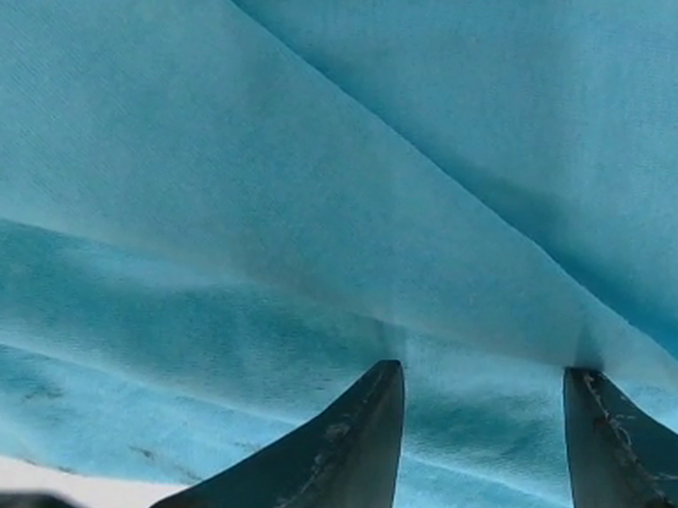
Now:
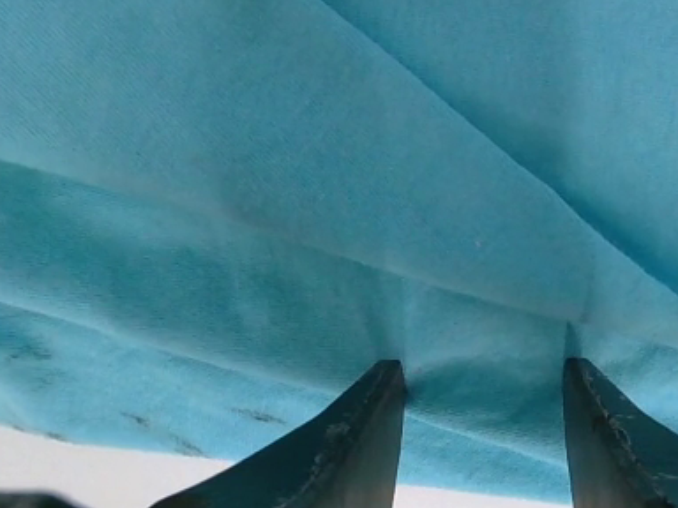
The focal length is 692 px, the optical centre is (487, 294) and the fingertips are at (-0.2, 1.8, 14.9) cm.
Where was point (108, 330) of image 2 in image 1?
[117, 372]
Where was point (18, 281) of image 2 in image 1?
[34, 329]
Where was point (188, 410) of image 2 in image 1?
[193, 444]
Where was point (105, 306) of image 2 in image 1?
[115, 350]
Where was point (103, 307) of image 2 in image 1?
[113, 352]
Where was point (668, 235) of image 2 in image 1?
[650, 286]
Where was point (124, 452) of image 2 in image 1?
[131, 483]
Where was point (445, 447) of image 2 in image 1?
[439, 479]
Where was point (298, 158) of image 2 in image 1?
[302, 220]
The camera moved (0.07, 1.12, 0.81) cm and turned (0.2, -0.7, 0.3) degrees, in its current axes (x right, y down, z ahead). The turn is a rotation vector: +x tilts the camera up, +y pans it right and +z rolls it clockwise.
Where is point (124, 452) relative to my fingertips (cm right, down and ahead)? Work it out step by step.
Match in image 1: (131, 483)
Lens distortion: small
Without the rotation = (131, 483) rotated by (-0.2, 0.7, -0.3) degrees = (142, 486)
Shift in y = 486 - 452 = 34 px
Pixels from centre = 486 - 294 = 192 px
Depth = (focal length · move down - pixels from centre · move ahead) / shift = (692 · 1.12 - 192 · 0.81) / 34 = (775.04 - 155.52) / 34 = 619.52 / 34 = 18.2 cm
Right of the camera ≈ -9.7 cm
Down from the camera ≈ 4.2 cm
Offset = (right, down, depth) - fingertips = (-9.7, 4.2, 18.2) - (-0.2, 1.8, 14.9) = (-9.5, 2.4, 3.3) cm
If I closed now, would that point be between the fingertips? no
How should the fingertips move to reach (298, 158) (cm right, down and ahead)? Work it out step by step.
Match in image 1: (302, 220)
Lens distortion: small
Without the rotation = (302, 220) rotated by (-0.2, 0.7, -0.3) degrees = (311, 224)
Shift in y = 224 - 158 = 66 px
Pixels from centre = 224 - 294 = -70 px
Depth = (focal length · move down - pixels from centre · move ahead) / shift = (692 · 1.12 - (-70) · 0.81) / 66 = (775.04 - (-56.7)) / 66 = 831.74 / 66 = 12.6 cm
Right of the camera = (x - centre x) · depth / focal length = (298 - 487) · 12.6 / 692 = -3.4 cm
Down from the camera = (y - centre y) · depth / focal length = (158 - 294) · 12.6 / 692 = -2.5 cm
Offset = (right, down, depth) - fingertips = (-3.4, -2.5, 12.6) - (-0.2, 1.8, 14.9) = (-3.2, -4.3, -2.3) cm
If I closed now, would that point be between the fingertips? no
